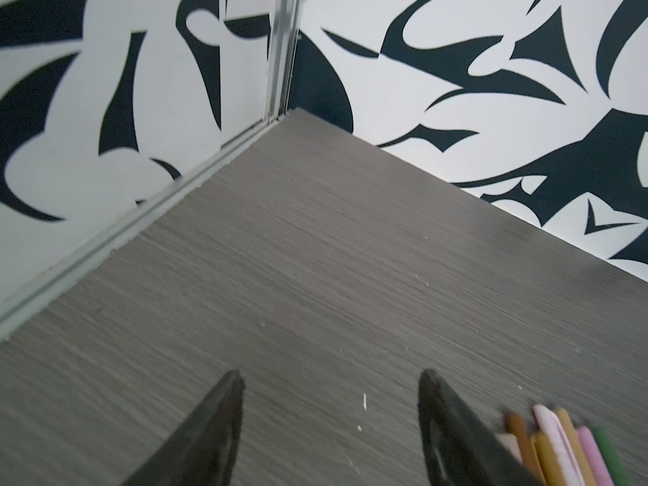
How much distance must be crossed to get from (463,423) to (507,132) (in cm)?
49.5

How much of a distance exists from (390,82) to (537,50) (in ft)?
0.667

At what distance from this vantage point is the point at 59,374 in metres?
0.187

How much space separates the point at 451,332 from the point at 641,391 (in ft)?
0.758

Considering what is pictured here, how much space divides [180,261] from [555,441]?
35.7 centimetres

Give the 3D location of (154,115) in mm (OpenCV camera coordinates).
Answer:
(-192, -135, 305)

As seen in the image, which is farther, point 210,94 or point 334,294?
point 210,94

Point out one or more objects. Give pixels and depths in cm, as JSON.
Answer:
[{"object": "caps", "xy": [556, 442], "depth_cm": 23.0}]

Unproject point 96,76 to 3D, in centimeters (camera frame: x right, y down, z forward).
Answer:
(-20.0, -13.7, 23.6)

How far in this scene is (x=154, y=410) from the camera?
0.187m

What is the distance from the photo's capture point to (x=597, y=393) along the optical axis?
11.23 inches

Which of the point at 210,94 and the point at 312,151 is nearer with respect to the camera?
the point at 210,94

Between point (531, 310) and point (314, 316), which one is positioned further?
point (531, 310)

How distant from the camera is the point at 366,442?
20.7cm

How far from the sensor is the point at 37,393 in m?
0.179

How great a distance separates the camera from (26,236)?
23.9 cm

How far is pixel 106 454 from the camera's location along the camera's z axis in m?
0.170

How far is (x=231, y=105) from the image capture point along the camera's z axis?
42.5 centimetres
